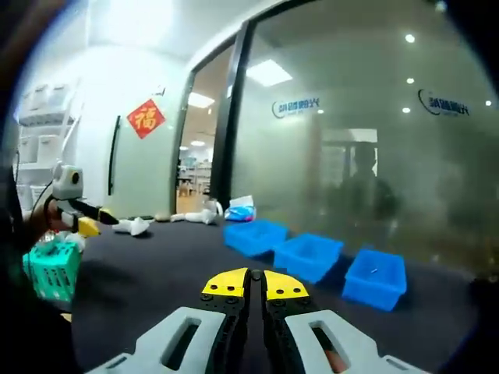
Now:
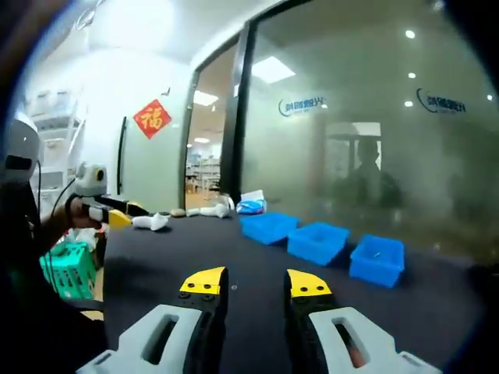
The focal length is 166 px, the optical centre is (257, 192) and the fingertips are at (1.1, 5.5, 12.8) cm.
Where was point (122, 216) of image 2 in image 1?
[89, 225]
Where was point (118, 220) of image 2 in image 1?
[85, 228]
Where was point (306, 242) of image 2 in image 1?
[294, 256]
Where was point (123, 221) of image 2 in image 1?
[90, 229]
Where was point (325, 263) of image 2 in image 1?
[315, 281]
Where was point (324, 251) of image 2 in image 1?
[315, 267]
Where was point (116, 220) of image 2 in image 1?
[84, 228]
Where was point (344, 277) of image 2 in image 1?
[336, 297]
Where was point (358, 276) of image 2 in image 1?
[352, 297]
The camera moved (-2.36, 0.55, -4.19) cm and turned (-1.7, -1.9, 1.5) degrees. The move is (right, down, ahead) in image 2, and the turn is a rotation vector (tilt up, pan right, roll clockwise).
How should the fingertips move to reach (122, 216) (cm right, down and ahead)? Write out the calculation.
Same point in image 1: (89, 225)
Lens distortion: too large to triangulate
Depth by eye ≈ 19.7 cm
Right of the camera ≈ -21.6 cm
Down from the camera ≈ 4.0 cm
From the fingertips = (right, down, depth) - fingertips = (-21.6, 4.0, 19.7) - (1.1, 5.5, 12.8) = (-22.7, -1.5, 6.9) cm
If I closed now, would that point be between the fingertips? no
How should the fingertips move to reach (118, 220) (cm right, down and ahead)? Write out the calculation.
Same point in image 1: (85, 228)
Lens distortion: too large to triangulate
Depth by eye ≈ 19.6 cm
Right of the camera ≈ -22.7 cm
Down from the camera ≈ 4.7 cm
From the fingertips = (right, down, depth) - fingertips = (-22.7, 4.7, 19.6) - (1.1, 5.5, 12.8) = (-23.8, -0.8, 6.8) cm
If I closed now, would that point be between the fingertips? no
